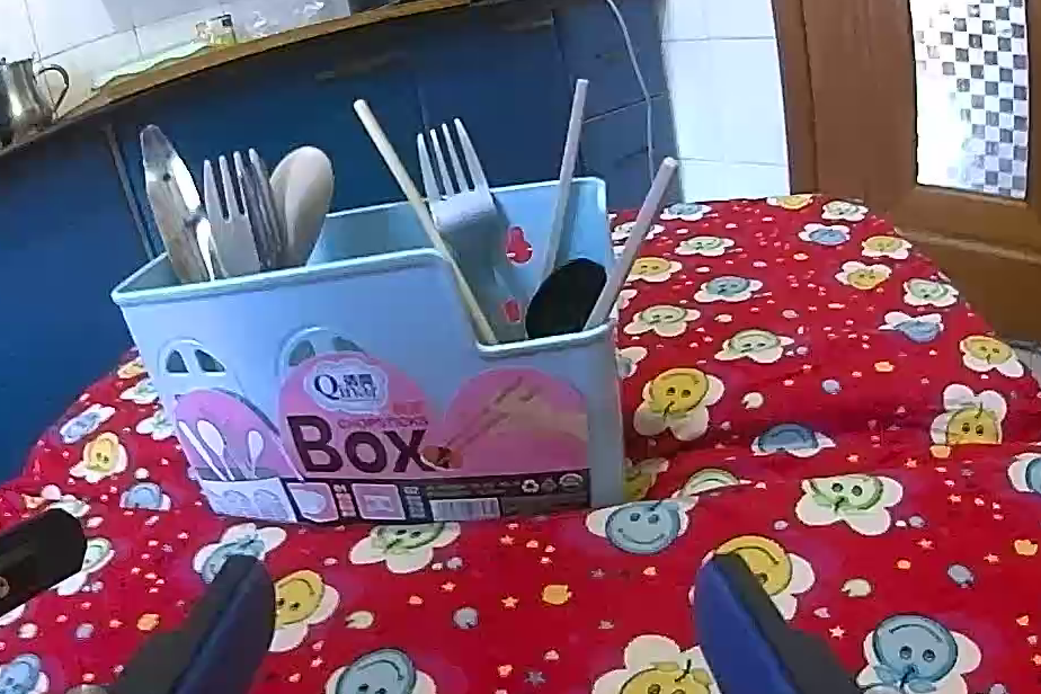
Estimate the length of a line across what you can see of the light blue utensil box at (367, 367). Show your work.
Actual size: about 12.6 cm
Edge pixels: (354, 210), (381, 522)
Size in the image = sqrt((381 - 354)^2 + (522 - 210)^2) = 313 px
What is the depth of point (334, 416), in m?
0.24
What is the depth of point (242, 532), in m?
0.28
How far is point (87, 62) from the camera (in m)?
1.02
